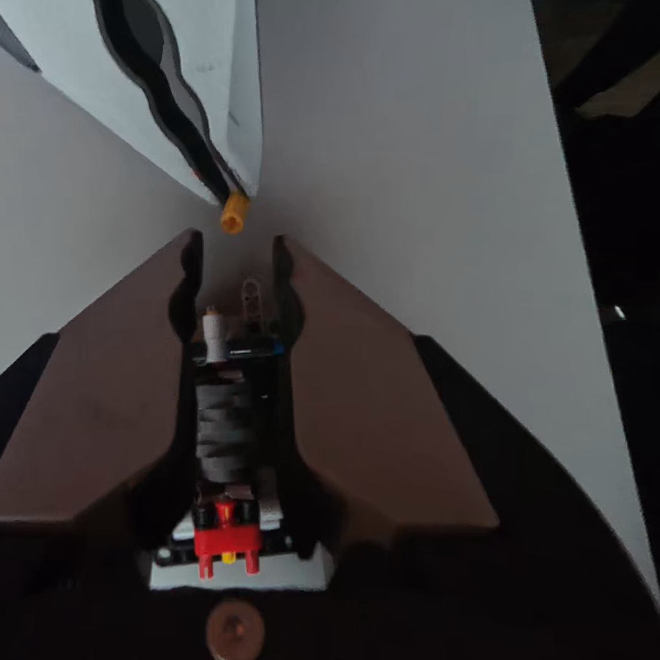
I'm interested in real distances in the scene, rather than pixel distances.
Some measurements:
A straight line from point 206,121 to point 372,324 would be 7cm long.
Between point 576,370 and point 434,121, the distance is 13cm.
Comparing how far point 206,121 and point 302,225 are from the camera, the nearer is point 206,121.
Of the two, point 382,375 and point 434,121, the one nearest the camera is point 382,375.
